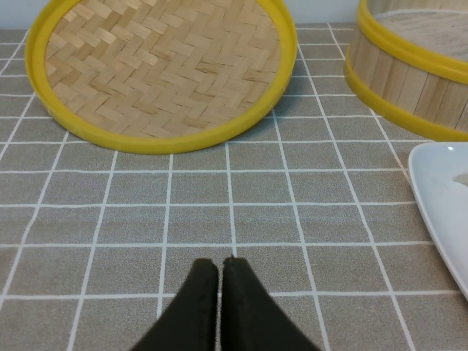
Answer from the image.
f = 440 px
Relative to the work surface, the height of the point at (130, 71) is two centimetres.
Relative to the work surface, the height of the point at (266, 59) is three centimetres.
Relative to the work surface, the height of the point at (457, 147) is two centimetres.
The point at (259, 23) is five centimetres above the work surface.
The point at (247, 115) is two centimetres above the work surface.
